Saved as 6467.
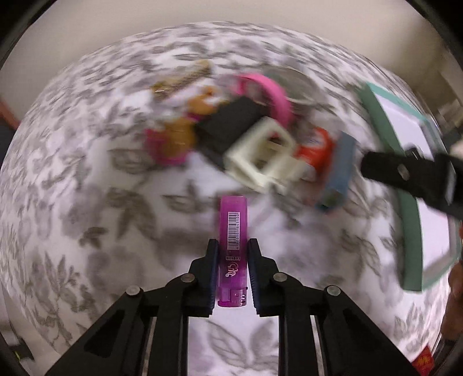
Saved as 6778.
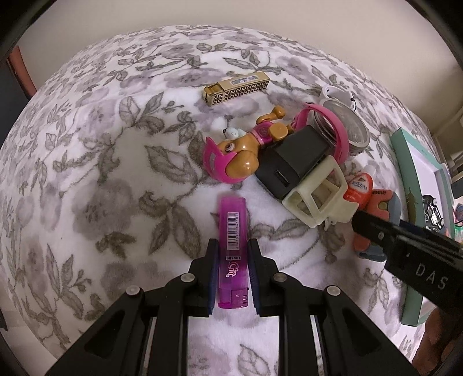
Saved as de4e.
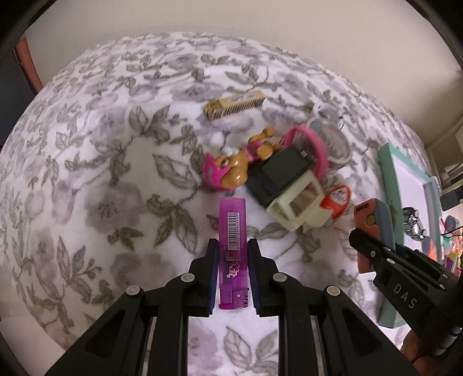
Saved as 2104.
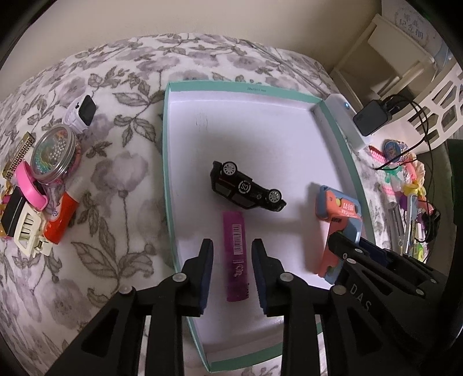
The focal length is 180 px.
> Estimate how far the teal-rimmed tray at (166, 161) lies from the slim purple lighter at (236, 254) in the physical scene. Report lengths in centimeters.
around 9.8 centimeters
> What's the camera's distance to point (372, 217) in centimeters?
around 22.1 centimeters
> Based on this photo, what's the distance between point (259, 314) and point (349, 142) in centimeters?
around 30.5 centimeters
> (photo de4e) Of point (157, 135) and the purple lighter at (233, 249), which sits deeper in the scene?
point (157, 135)
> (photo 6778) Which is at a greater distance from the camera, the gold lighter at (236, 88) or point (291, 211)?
the gold lighter at (236, 88)
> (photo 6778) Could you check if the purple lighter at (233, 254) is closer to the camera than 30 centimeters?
yes
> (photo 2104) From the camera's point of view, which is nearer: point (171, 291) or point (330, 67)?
point (171, 291)
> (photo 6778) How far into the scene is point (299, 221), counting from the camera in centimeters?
around 13.7 centimeters
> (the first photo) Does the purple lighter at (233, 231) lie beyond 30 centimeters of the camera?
no
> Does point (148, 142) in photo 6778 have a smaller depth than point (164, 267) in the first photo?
no
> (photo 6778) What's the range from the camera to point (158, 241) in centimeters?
around 12.3 centimeters
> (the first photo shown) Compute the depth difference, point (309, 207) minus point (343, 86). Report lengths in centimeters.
around -5.5 centimeters
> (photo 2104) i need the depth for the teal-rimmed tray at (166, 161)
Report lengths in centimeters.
around 14.2 centimeters
